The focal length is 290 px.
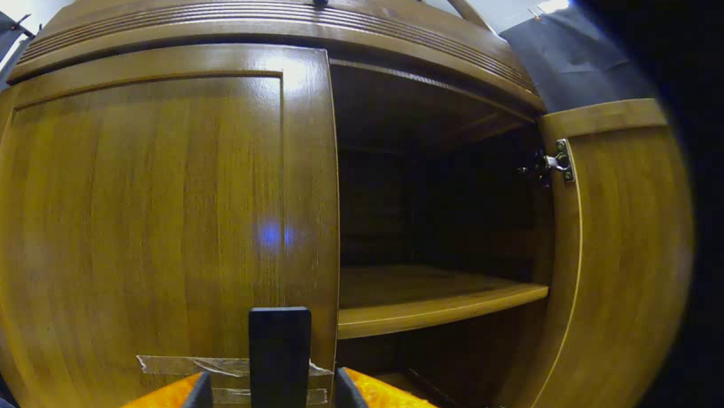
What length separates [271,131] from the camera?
153 millimetres

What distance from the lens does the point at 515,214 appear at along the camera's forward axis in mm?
312

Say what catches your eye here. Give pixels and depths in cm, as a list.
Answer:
- inner shelf (426, 300): 21.5 cm
- dark upright handle (279, 389): 12.1 cm

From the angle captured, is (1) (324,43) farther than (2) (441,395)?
No

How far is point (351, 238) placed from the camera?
505 mm

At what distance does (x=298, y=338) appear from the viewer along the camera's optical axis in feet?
0.424

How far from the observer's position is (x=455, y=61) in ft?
0.728

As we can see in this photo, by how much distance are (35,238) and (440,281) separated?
0.359 meters

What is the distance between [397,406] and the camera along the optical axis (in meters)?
0.088

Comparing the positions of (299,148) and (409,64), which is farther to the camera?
(409,64)

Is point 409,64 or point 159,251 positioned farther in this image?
point 409,64

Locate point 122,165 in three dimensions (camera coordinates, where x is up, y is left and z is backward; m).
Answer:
(0.031, 0.125, -0.114)

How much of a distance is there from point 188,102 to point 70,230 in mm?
110

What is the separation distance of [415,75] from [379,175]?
334 millimetres

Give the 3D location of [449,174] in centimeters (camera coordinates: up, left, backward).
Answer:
(5.7, -14.2, -44.6)

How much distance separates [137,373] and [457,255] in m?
0.417

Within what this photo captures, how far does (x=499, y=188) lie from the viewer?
0.340m

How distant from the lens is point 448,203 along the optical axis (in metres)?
0.446
